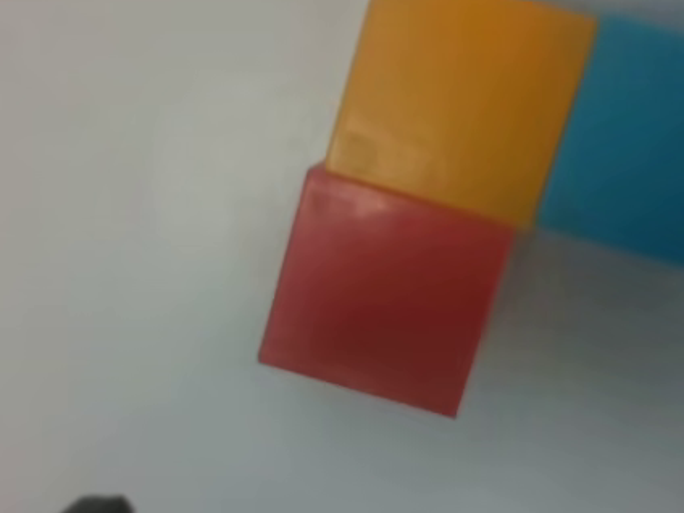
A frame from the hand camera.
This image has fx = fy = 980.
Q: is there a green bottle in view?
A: No, there's no green bottle in view.
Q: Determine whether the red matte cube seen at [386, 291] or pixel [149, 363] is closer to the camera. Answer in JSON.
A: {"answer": "red matte cube seen at [386, 291]"}
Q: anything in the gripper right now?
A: No, nothing is visibly held by the gripper.
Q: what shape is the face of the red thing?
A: roughly square
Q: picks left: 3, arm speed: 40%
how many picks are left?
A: There are 3 picks left.
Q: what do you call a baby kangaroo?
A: a joey
